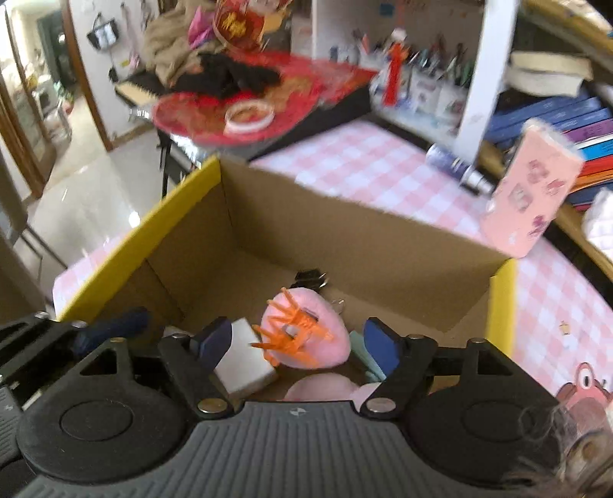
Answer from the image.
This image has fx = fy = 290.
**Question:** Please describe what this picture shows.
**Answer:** A black gripper is positioned over an open cardboard box containing several small items, on a table with a pink and white checked cloth in a cluttered room.

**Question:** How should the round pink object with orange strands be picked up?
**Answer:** It should be grasped gently around its rounded body, avoiding the orange strands on its surface.

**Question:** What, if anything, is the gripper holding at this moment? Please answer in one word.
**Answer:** Nothing

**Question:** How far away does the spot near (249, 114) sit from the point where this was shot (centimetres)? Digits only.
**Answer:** 42.9

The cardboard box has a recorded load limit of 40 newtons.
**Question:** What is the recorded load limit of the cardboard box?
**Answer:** The recorded load limit of the cardboard box is 40 newtons.

